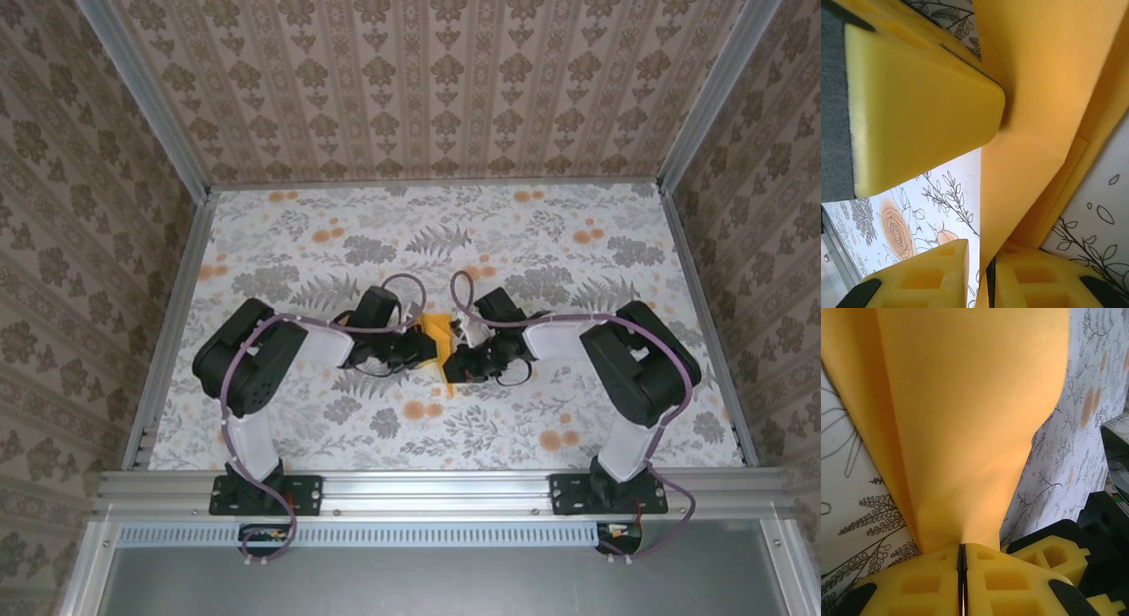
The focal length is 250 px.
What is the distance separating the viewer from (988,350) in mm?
65

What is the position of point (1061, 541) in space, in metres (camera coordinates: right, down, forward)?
(0.043, 0.039, 0.127)

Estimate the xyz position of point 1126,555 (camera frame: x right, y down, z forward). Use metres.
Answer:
(0.069, 0.043, 0.119)

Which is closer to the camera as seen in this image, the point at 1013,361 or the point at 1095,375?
the point at 1013,361

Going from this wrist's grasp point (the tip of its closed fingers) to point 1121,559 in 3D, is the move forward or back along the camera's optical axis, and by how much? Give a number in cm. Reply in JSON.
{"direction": "forward", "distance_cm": 2.5}

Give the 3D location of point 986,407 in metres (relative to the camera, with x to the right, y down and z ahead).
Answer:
(0.003, -0.016, 0.073)

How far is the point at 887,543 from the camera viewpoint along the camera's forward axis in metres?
0.069

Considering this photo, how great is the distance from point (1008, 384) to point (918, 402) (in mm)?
29

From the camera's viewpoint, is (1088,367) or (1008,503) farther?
(1088,367)

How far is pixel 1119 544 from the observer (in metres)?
0.123

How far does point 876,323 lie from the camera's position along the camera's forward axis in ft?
0.158

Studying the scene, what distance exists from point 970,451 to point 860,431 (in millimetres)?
33

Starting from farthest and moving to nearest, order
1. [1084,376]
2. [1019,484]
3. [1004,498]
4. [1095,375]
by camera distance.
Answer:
[1095,375]
[1084,376]
[1019,484]
[1004,498]

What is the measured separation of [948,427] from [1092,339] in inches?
7.47

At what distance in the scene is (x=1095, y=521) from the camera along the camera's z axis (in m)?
0.140

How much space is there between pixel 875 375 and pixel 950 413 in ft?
0.069

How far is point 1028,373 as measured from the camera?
0.252ft

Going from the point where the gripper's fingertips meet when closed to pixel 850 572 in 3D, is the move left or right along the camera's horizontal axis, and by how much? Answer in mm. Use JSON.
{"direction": "left", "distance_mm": 27}

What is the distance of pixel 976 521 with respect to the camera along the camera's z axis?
9.4cm

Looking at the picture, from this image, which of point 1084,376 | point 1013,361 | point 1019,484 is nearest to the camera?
point 1013,361

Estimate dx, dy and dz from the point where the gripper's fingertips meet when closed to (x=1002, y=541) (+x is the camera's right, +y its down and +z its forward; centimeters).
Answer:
(2.0, 1.0, 4.9)

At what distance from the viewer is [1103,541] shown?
123 millimetres

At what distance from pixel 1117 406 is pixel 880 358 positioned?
0.477m

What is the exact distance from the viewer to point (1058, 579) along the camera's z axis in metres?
0.065

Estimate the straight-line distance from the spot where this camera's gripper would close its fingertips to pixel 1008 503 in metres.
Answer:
0.030

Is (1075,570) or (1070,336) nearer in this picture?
(1075,570)
